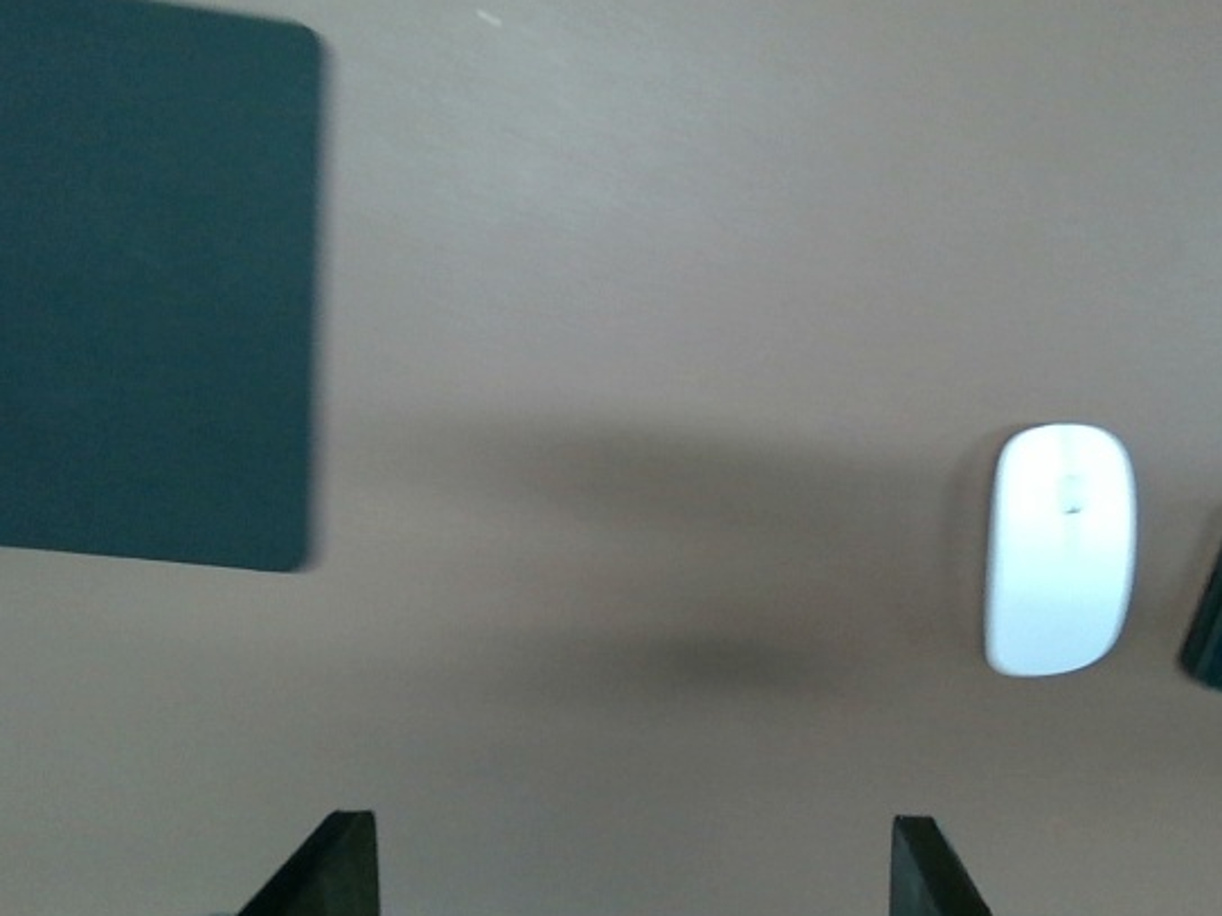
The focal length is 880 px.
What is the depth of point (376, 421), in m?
0.35
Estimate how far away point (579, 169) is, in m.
0.33
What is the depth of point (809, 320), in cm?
34.9
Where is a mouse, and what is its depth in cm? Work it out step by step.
Pixel: (1061, 512)
Edges: (989, 550), (1135, 550)
Apparent size = 1135 - 989 = 146 px
Real size ≈ 6.1 cm
Distance from the camera = focal length * real size / apparent size = 880 * 6.1 / 146 = 36.8 cm
